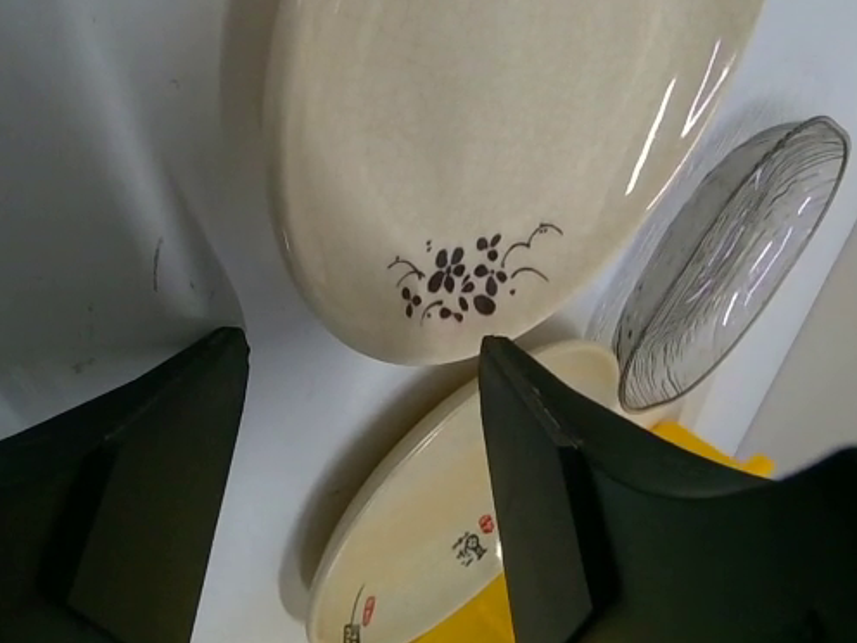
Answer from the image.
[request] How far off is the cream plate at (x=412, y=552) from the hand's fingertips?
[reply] 0.156m
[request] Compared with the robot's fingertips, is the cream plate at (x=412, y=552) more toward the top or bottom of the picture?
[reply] bottom
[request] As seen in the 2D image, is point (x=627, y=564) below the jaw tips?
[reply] yes
